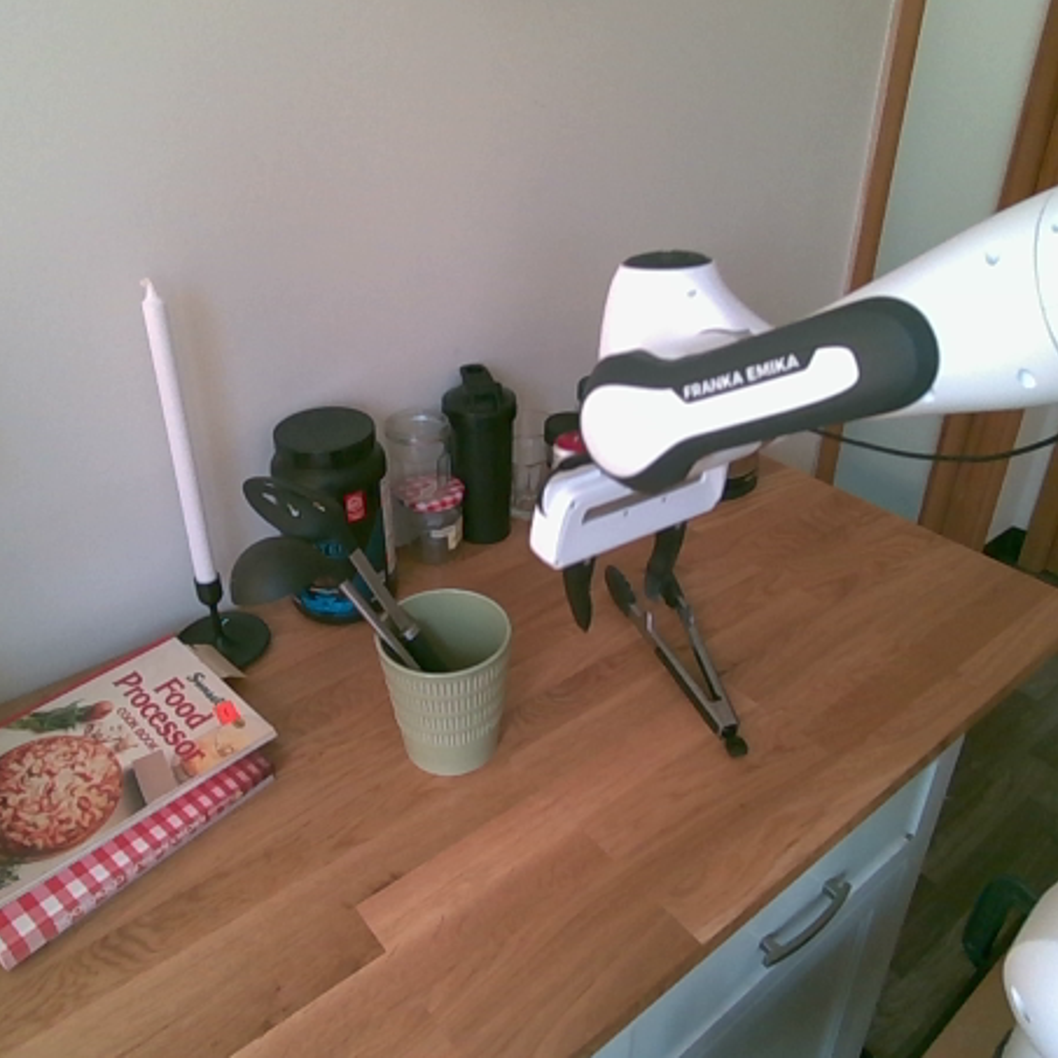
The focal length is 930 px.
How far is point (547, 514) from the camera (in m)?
0.769
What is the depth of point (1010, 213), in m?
0.468
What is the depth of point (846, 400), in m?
0.501
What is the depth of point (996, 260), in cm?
45.8
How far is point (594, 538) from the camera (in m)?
0.793
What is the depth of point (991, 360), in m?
0.466
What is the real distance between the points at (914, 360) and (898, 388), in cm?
1.7
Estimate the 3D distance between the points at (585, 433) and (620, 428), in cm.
3.8
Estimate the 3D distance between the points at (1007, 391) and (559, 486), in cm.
35.6
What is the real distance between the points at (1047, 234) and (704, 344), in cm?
23.7
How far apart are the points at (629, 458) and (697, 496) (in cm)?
24.9
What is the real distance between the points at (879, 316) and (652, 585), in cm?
46.1
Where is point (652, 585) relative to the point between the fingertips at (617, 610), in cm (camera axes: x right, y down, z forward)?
3.5, -2.4, 0.9
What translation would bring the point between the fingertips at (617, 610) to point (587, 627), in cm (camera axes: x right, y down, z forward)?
-3.3, 1.1, -3.2
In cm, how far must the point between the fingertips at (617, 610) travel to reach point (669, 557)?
7.2
